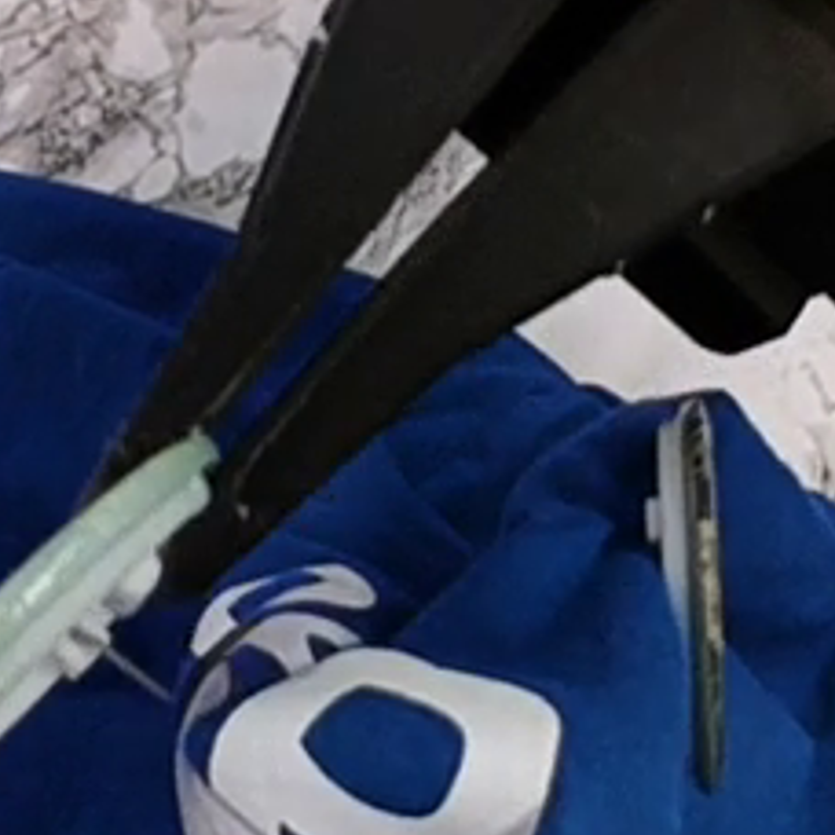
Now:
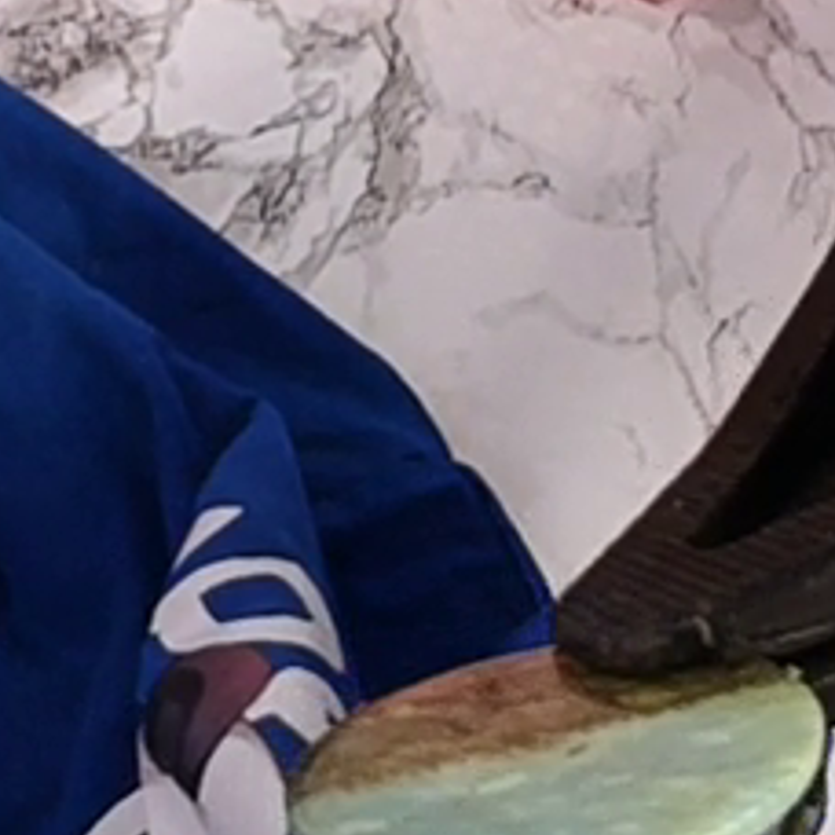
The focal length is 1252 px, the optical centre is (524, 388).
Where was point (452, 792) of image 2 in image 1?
moved
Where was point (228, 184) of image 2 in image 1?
hidden
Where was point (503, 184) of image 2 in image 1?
hidden
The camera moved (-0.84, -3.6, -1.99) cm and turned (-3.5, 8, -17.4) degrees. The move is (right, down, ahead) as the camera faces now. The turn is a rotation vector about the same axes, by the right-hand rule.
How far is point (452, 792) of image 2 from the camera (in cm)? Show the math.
Same point in image 1: it moved, so can't triangulate
Depth ≈ 9.6 cm
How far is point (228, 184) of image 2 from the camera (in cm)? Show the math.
Same point in image 1: hidden, so can't triangulate
Depth ≈ 31.7 cm
